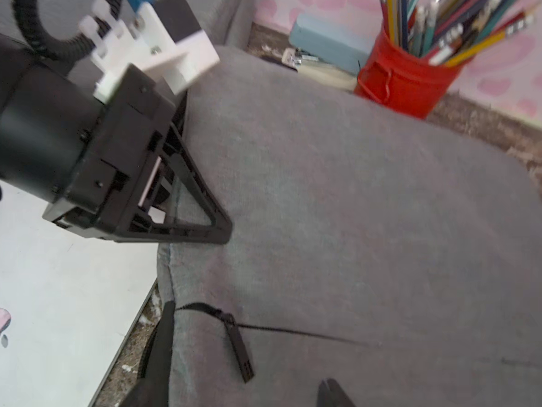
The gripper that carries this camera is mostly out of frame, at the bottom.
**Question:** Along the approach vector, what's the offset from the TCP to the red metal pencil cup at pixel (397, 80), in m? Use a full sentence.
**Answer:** Along the gripper's pointing direction, the red metal pencil cup at pixel (397, 80) lies ahead of the fingertips by 0.282 metres.

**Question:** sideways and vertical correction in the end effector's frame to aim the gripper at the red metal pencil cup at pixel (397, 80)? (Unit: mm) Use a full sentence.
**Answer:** The gripper should go 165 millimetres to the right and 66 millimetres up.

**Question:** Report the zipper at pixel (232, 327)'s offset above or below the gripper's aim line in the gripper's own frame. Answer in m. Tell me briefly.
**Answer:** Move 0.047 metres down.

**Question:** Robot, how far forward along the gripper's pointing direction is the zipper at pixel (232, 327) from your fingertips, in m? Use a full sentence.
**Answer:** Measured along the approach axis, the fingertips are short of the zipper at pixel (232, 327) by 0.075 metres.

